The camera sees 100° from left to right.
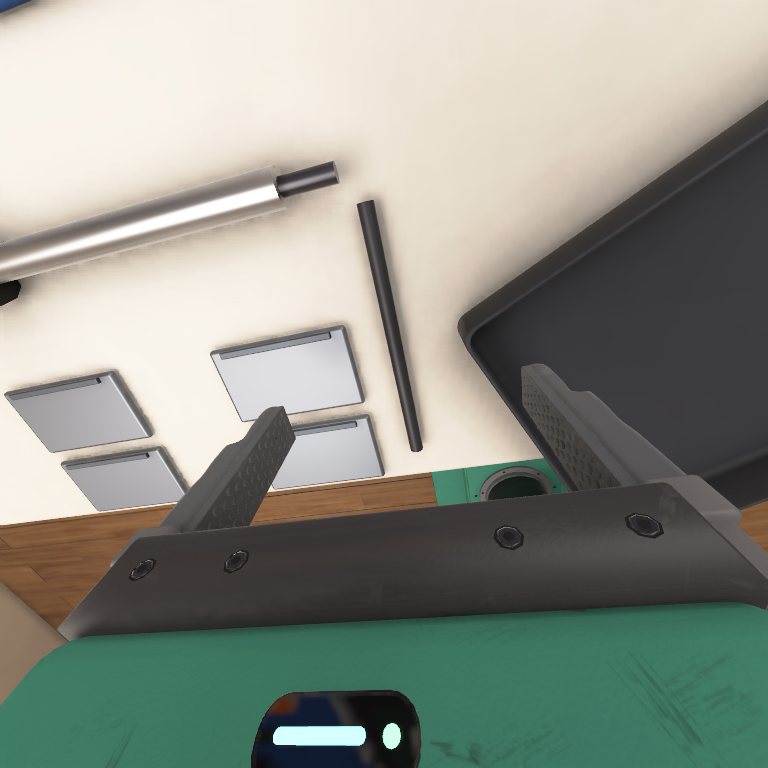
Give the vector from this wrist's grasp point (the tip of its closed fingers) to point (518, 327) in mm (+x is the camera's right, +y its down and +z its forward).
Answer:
(78, -46, 52)

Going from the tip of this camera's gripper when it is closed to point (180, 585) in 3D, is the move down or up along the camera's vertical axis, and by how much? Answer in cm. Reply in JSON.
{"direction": "down", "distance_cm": 2.7}

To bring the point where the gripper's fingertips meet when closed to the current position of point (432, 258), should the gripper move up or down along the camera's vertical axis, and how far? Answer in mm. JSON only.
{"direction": "up", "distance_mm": 86}

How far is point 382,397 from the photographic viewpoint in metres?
0.24

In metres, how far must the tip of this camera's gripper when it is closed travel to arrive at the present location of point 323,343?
0.09

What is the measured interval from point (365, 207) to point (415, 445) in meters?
0.16

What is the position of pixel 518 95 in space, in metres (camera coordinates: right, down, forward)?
(0.066, -0.142, 0.158)

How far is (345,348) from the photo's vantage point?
8.49 inches

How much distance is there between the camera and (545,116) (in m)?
0.16

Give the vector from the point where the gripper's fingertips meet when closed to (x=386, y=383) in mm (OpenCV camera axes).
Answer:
(-6, -10, 80)

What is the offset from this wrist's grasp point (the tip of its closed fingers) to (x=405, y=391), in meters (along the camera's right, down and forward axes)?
(0.007, -0.005, 0.070)

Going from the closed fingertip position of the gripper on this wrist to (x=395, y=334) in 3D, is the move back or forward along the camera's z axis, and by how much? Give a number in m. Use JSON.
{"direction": "forward", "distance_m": 0.053}

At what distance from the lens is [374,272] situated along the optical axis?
0.19 metres

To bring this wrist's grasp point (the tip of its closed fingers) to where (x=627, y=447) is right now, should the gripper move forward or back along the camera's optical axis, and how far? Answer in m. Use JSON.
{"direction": "back", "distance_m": 0.069}

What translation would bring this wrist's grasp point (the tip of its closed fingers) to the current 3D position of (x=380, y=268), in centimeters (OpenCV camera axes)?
(-0.9, -7.8, 3.5)

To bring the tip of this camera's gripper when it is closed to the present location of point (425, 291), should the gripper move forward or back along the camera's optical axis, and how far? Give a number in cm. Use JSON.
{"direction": "forward", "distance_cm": 5.0}

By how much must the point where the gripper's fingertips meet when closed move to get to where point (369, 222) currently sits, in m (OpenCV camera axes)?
(-0.015, -0.099, 0.025)

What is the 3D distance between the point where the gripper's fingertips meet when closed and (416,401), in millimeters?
87
